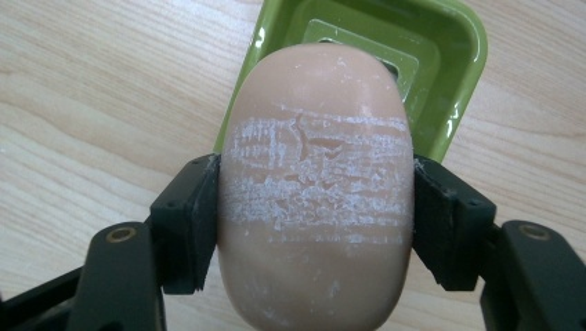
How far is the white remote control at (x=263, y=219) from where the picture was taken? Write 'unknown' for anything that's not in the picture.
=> unknown
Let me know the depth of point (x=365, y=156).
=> 6.5 centimeters
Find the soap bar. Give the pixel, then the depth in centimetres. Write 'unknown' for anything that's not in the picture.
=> (x=318, y=186), 6.6 centimeters
